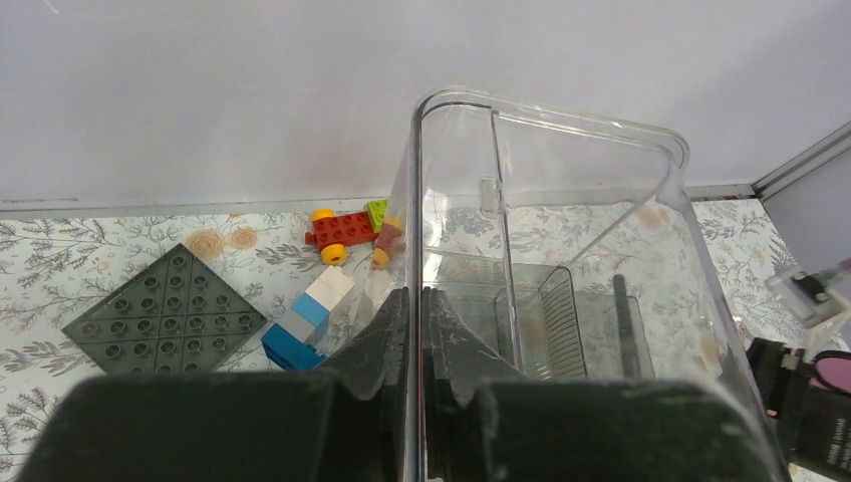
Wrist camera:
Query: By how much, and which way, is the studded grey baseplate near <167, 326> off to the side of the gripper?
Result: 10.0 inches to the left
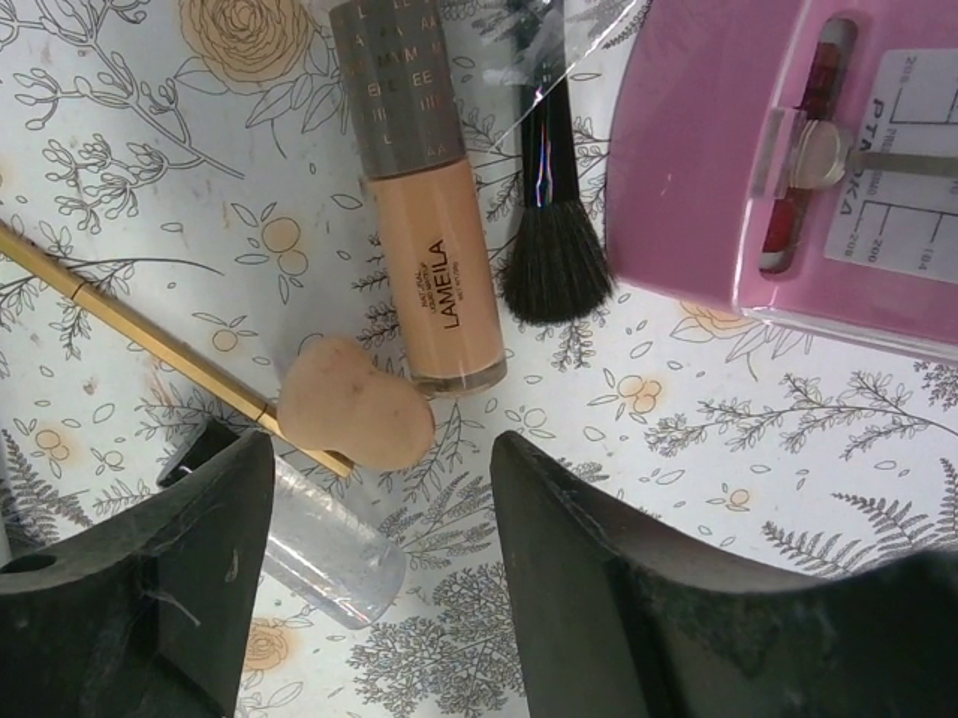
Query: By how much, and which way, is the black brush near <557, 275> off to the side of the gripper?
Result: 2.2 inches to the right
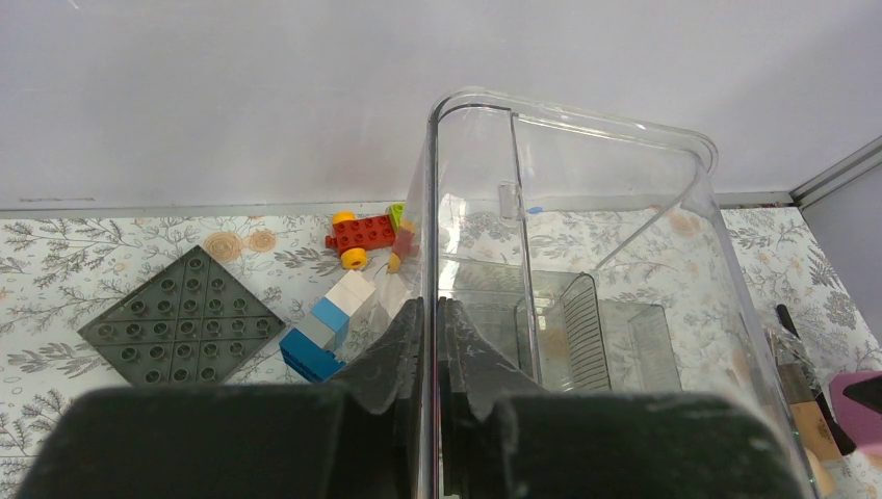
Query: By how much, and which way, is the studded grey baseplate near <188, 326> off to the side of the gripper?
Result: 9.6 inches to the left
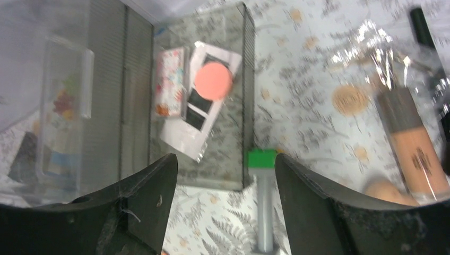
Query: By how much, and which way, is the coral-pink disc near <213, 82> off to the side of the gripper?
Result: 0.8 inches to the left
